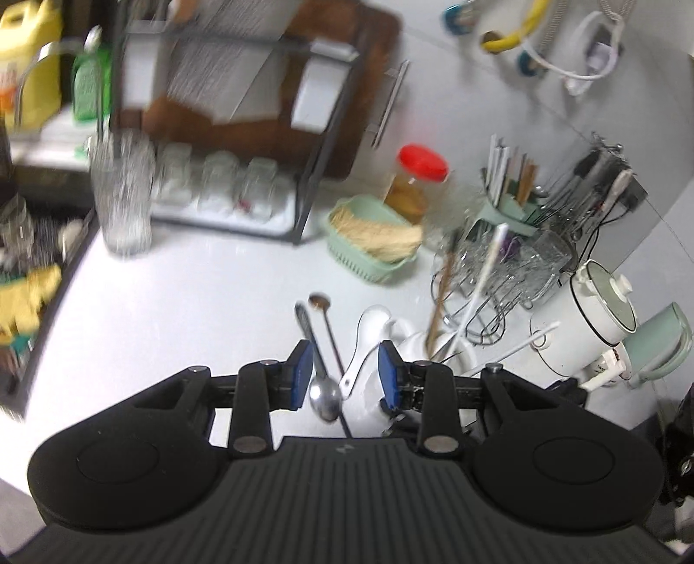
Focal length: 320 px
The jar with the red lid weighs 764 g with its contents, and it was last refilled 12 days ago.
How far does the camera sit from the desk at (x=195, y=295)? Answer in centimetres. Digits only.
39.4
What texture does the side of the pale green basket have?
Perforated, with many small openings
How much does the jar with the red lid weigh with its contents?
764 g
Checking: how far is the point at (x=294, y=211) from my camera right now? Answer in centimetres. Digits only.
52.9
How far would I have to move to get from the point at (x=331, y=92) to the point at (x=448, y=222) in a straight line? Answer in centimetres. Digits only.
33.5
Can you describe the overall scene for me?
This looks like a kitchen counter with a white surface, seen from above a black two-fingered gripper with blue tips. Several spoons lie near the gripper, while a rack with glasses stands at the back. To the right are a green basket, a jar with a red lid, a holder full of utensils and a white pot with a lid.
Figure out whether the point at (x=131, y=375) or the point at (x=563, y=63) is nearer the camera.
point at (x=131, y=375)
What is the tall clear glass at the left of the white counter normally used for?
Holding drinks
